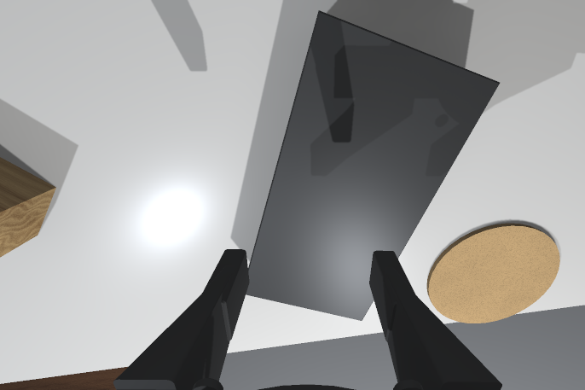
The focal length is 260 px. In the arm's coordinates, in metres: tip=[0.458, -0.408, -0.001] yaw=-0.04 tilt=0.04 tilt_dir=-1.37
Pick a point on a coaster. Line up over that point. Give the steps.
Coaster: at (493, 273)
Going straight down, the gripper lands at: (309, 211)
Offset right in the image ≈ 0.150 m
Offset up in the image ≈ -0.073 m
Image right, in the arm's axes = (cos(yaw), sin(yaw)) = (cos(-0.04), sin(-0.04)) = (0.999, -0.040)
Image up, in the arm's axes = (-sin(yaw), cos(yaw)) = (0.040, 0.999)
Move = offset right × image right + offset up × image up = 0.150 × (0.999, -0.040) + (-0.073) × (0.040, 0.999) = (0.147, -0.079) m
Goal = tip + move = (0.458, -0.408) + (0.147, -0.079) = (0.605, -0.487) m
Distance to move = √(0.147² + (-0.079)²) = 0.167 m
Lined up before the move (within 0.02 m)? 0.167 ≥ 0.02, so no
